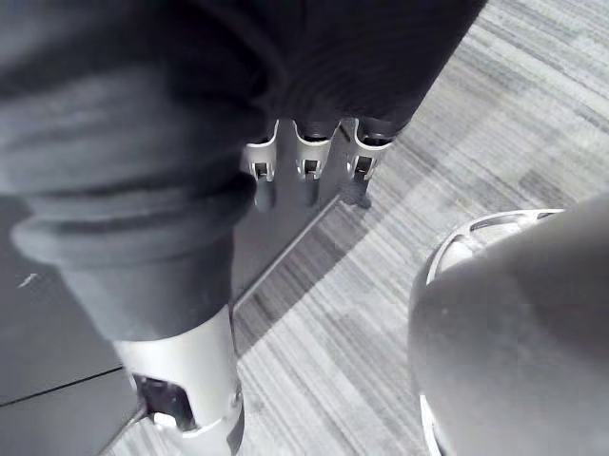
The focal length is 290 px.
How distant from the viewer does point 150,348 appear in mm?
54

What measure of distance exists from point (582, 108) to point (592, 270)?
583 millimetres

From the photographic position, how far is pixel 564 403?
10.8 cm

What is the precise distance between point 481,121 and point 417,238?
0.24 metres

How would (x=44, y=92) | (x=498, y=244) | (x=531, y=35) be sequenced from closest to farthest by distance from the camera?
(x=44, y=92) < (x=498, y=244) < (x=531, y=35)

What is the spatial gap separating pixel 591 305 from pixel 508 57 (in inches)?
23.82

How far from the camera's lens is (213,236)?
5.2 cm

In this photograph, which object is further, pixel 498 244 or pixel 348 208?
pixel 348 208

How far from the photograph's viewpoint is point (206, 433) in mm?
65

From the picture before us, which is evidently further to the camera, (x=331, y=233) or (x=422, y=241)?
(x=331, y=233)

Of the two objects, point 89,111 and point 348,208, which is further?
point 348,208

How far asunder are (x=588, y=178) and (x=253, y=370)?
2.443 ft

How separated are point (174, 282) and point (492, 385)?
0.15m

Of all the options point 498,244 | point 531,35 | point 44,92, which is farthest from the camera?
point 531,35

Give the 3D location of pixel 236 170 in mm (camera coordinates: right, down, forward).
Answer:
(-11, -13, 54)

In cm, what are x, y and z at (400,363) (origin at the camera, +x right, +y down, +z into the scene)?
(19.8, 23.6, 55.5)

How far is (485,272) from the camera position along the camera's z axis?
0.341ft

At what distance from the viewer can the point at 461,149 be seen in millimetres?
539

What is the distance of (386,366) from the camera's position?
0.57m

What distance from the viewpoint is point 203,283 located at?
55mm

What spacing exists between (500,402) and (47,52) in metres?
0.18

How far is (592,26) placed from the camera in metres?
0.46

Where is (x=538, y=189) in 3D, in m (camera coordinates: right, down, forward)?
(0.403, -0.085, 0.482)
